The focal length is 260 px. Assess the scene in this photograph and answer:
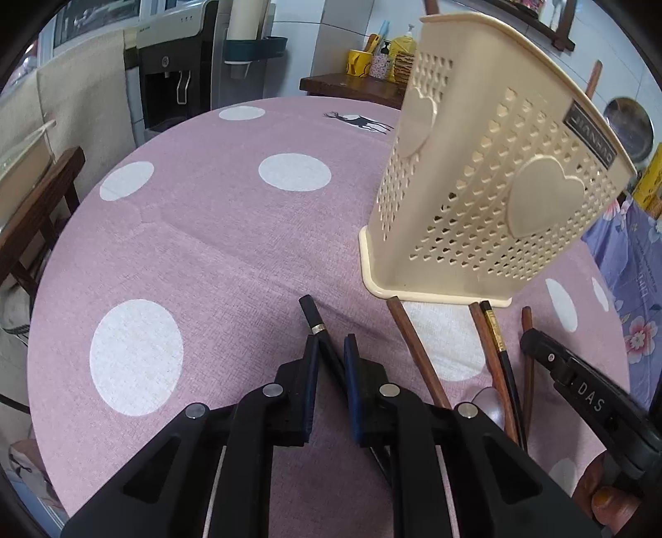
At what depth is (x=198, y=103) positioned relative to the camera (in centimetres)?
46.7

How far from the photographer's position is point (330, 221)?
190 millimetres

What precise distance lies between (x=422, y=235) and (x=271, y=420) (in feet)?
0.331

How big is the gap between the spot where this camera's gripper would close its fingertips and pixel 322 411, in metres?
0.036

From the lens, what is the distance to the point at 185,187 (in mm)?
188

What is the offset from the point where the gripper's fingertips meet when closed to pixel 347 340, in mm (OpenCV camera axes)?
(8, -6, -16)

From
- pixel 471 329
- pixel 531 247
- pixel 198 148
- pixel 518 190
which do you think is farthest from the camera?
pixel 198 148

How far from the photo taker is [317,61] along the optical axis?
0.557 meters

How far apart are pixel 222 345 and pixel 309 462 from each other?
7.4 centimetres

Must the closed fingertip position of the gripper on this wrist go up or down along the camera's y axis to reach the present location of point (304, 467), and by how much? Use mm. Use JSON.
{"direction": "down", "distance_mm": 53}

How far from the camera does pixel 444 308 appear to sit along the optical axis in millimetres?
160

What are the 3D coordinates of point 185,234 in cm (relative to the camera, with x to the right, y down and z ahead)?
(-10.5, -3.1, 15.8)

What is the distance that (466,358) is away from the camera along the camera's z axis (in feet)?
0.461

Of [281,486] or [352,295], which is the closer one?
[281,486]

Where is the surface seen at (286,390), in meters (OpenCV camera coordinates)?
(-0.015, 0.037, 0.076)

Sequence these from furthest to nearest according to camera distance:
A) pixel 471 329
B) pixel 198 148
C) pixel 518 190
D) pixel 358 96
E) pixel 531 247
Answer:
pixel 358 96 → pixel 198 148 → pixel 471 329 → pixel 531 247 → pixel 518 190

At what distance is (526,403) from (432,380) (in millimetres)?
86

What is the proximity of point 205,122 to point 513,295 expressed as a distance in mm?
414

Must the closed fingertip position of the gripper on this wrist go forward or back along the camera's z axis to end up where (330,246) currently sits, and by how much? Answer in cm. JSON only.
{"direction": "forward", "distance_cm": 4.4}

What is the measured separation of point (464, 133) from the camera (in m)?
0.069

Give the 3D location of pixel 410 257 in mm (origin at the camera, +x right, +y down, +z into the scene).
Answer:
(43, -11, 132)

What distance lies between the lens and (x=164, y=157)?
0.700 ft

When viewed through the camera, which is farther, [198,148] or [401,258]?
[198,148]

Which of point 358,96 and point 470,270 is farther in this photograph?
point 358,96

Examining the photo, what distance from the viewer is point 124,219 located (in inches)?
6.16

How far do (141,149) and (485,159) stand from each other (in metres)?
0.352

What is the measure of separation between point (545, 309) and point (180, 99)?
0.878 metres
